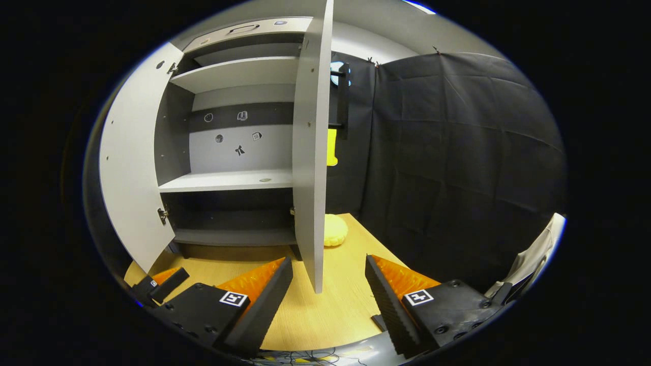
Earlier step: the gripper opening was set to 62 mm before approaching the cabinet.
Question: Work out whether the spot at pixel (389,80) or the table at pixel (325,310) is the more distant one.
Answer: The spot at pixel (389,80).

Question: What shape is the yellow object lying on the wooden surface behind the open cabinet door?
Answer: It is rounded.

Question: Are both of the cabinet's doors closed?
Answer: No, the cabinet's doors are open.

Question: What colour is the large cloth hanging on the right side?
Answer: Black

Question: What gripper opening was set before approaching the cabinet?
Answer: 62 mm

